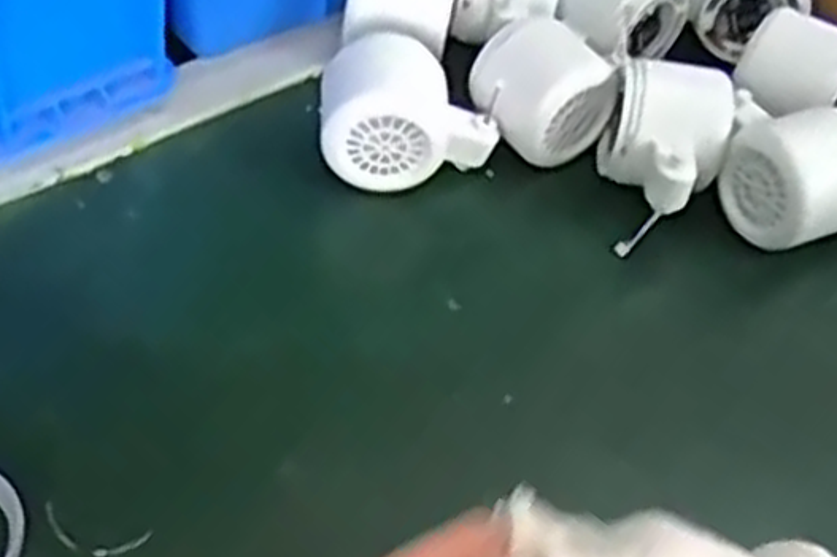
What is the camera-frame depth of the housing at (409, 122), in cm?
52.5
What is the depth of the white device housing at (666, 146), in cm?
52.4
